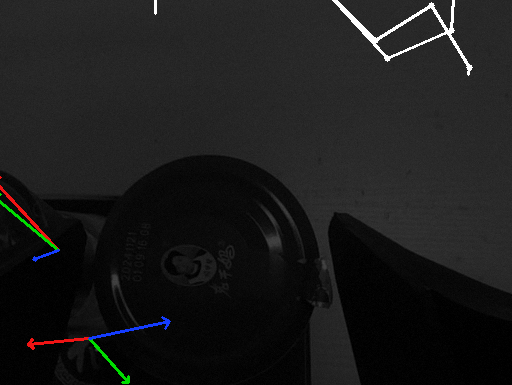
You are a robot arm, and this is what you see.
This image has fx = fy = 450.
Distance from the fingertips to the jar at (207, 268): 24 millimeters.
